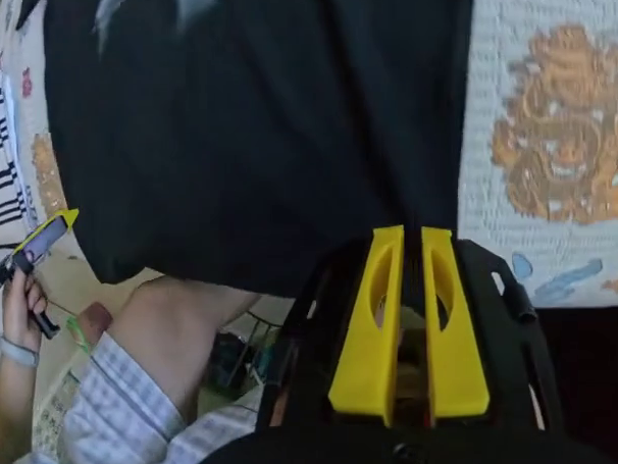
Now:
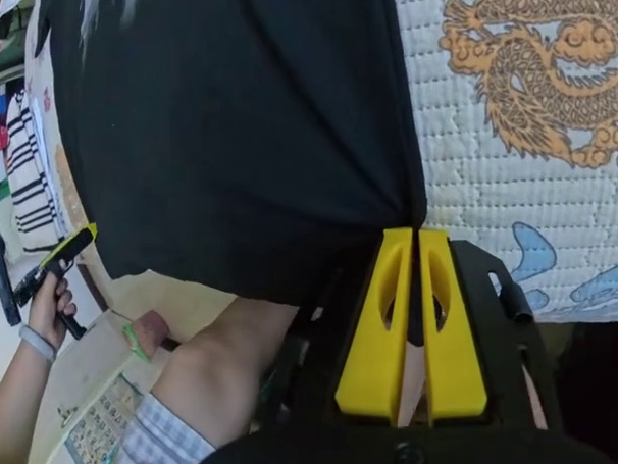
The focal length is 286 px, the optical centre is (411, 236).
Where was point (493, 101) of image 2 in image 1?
[511, 183]
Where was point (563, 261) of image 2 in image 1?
[536, 272]
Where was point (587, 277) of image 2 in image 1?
[547, 280]
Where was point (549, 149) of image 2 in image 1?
[536, 212]
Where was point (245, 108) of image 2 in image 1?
[333, 159]
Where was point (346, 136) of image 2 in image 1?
[416, 193]
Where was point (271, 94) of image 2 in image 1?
[361, 153]
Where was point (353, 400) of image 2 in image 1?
on the gripper
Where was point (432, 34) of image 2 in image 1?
[485, 137]
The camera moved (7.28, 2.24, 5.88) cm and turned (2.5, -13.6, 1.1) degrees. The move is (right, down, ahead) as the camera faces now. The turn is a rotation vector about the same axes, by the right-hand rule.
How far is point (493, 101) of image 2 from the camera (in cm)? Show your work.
Match in image 1: (511, 183)
Lens distortion: too large to triangulate
Depth ≈ 9.9 cm
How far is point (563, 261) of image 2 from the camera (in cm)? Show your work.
Match in image 1: (536, 272)
Lens distortion: too large to triangulate
Depth ≈ 12.2 cm
